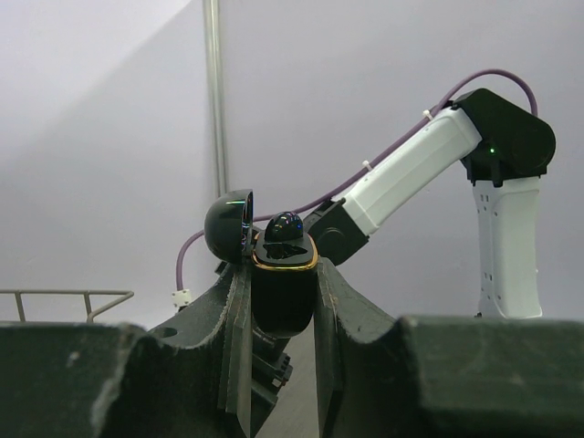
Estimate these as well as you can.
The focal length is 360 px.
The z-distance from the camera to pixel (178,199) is 94.5cm.
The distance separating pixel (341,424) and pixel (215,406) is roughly 2.7cm.
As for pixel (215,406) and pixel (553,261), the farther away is pixel (553,261).
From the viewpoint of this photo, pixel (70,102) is 69.7cm away.
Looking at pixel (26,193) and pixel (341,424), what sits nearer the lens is pixel (341,424).
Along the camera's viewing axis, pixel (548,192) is 68.1cm out.
